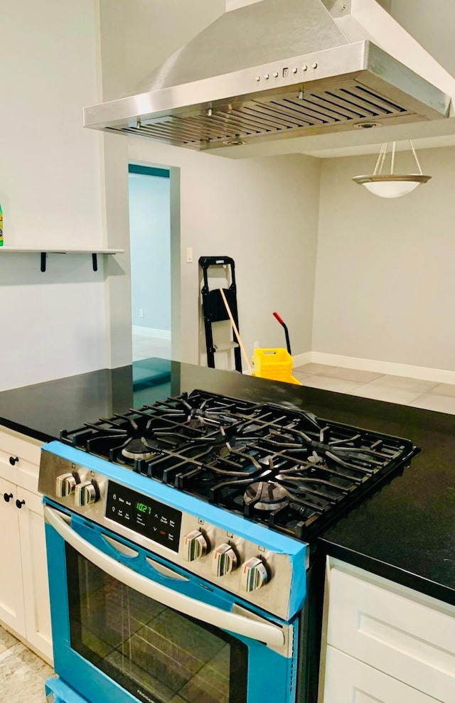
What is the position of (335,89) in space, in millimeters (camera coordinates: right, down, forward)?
(226, -544, 1075)

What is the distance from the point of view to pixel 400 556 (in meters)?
0.91

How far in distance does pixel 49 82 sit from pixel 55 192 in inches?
18.3

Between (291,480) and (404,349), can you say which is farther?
(404,349)

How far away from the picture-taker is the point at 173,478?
1161 mm

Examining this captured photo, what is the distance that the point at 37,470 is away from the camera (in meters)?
1.60

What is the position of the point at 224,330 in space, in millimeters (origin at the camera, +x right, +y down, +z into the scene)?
(-32, -205, 5125)

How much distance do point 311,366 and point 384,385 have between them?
1.09 m

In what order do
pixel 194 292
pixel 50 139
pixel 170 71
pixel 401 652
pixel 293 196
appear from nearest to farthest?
pixel 401 652 → pixel 170 71 → pixel 50 139 → pixel 194 292 → pixel 293 196

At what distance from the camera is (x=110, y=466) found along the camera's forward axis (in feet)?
4.14

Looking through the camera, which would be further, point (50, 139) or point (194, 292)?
point (194, 292)

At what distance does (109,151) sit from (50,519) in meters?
1.79

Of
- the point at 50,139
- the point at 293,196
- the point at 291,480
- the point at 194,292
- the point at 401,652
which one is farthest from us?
the point at 293,196

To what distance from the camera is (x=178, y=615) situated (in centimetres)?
117

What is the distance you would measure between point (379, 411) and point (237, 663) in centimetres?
94

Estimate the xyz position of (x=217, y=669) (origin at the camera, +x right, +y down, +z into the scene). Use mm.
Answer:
(-22, 684, 1112)

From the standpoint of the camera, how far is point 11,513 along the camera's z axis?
5.70 ft

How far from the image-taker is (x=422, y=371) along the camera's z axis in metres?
5.87

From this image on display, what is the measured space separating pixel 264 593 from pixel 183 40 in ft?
12.3

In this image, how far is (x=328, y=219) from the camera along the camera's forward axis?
6.34m

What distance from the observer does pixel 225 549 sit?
3.23 ft

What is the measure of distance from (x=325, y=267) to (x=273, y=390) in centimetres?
475

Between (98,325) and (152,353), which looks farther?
(152,353)
